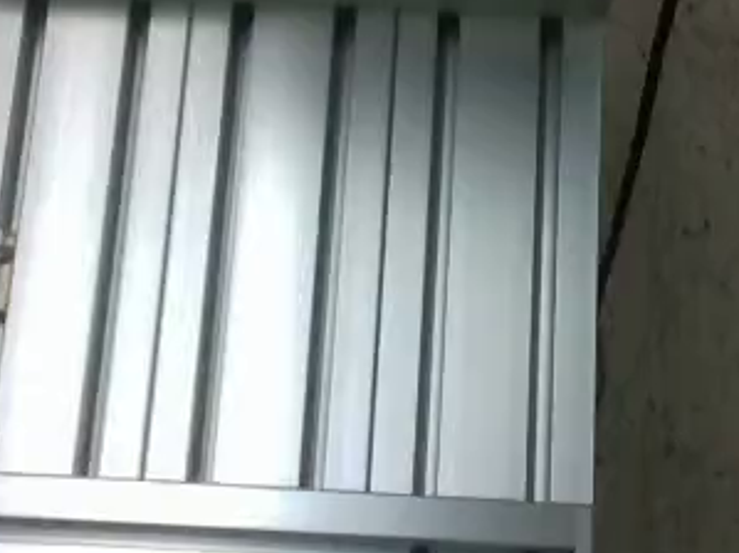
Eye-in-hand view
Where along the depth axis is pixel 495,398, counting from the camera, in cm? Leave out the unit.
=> 40.4
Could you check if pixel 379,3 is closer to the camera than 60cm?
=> Yes
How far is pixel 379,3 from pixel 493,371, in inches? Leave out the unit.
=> 4.4
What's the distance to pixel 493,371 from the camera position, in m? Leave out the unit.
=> 0.406
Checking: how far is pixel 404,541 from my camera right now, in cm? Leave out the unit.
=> 39.5
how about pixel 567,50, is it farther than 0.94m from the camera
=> No
